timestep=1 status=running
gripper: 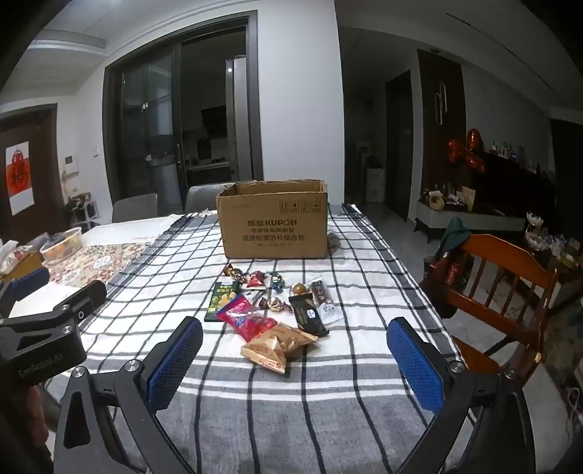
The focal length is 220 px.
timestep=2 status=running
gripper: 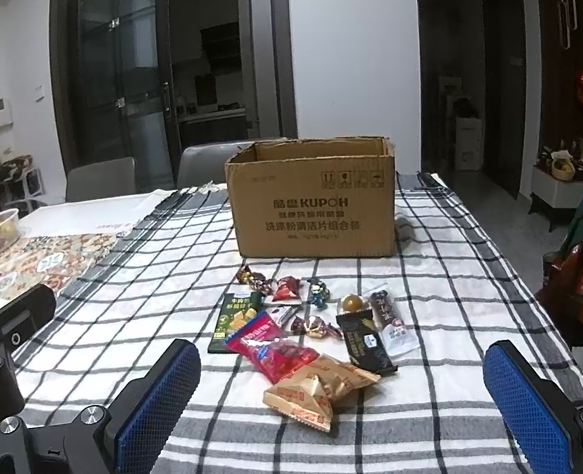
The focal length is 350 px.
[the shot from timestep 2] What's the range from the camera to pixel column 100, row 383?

0.311 m or so.

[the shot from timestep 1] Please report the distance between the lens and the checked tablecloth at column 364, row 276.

The camera is 0.424 m from the checked tablecloth at column 364, row 276.

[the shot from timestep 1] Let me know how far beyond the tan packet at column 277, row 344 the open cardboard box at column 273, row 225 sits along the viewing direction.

0.219 m, approximately.

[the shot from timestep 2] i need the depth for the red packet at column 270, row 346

Around 0.314 m.

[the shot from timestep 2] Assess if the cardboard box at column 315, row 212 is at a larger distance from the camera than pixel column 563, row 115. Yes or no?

No

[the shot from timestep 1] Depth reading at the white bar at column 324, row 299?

It's about 0.348 m away.

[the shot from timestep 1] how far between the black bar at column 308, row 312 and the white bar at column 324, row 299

roughly 0.037 m

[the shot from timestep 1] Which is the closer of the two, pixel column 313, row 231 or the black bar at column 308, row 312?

The black bar at column 308, row 312 sits closer.

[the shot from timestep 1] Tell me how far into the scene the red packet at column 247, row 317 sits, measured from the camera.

About 0.305 m.

